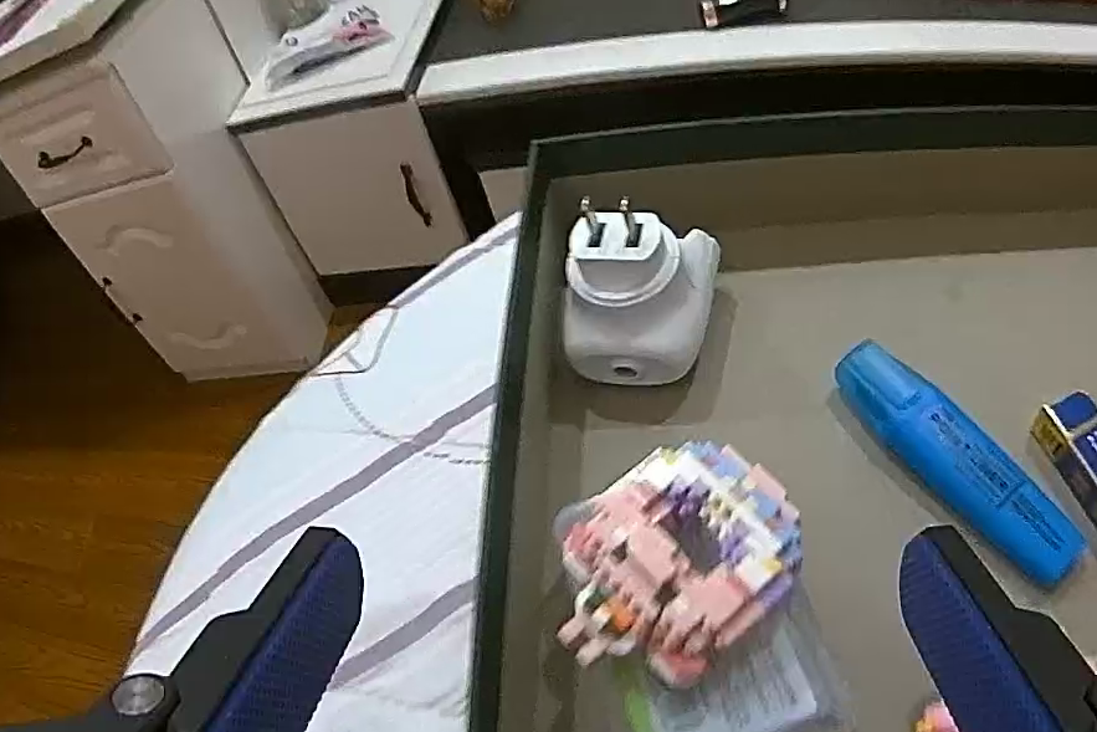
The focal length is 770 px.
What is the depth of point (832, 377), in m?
0.262
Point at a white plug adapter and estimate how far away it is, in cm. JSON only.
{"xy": [637, 305], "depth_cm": 24.3}
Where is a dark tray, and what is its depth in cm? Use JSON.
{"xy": [507, 454], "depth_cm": 20.9}
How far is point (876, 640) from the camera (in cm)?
20.3
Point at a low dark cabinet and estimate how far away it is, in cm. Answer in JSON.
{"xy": [805, 19], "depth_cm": 97.5}
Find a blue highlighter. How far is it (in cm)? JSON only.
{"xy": [954, 460], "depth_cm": 21.9}
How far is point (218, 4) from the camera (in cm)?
95.6
